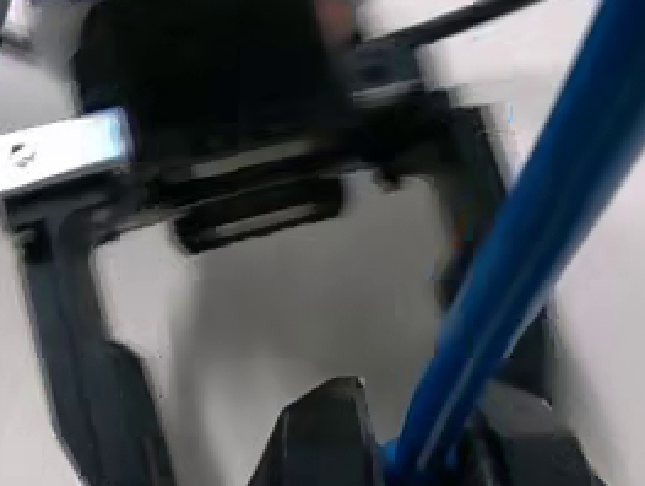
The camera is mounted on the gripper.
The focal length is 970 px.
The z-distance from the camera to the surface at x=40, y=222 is 15.1 centimetres.
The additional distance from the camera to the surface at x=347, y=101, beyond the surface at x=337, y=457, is 7.4 centimetres.
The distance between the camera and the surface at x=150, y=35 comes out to 14.3 centimetres.
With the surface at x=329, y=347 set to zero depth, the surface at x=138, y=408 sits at -4.4 centimetres.
